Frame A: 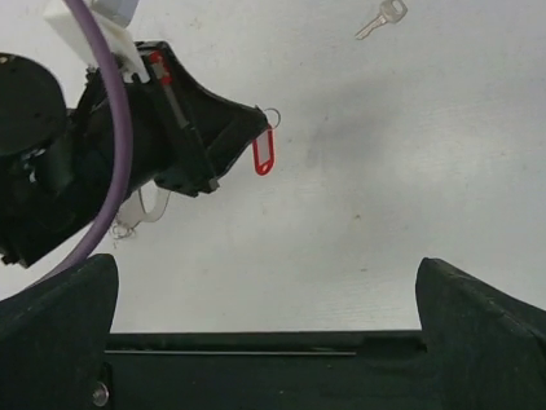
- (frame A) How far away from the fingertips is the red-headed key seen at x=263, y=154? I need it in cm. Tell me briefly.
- It measures 38.2 cm.
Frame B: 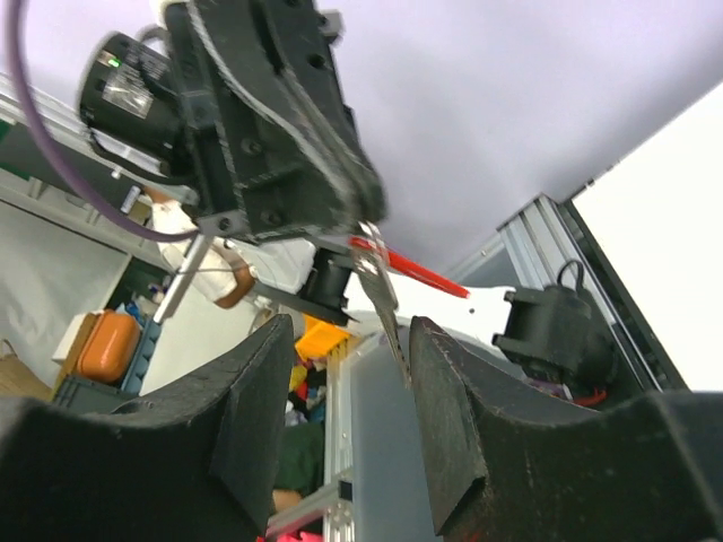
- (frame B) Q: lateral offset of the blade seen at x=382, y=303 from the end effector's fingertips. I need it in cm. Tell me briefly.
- I'd say 1.0 cm to the right.
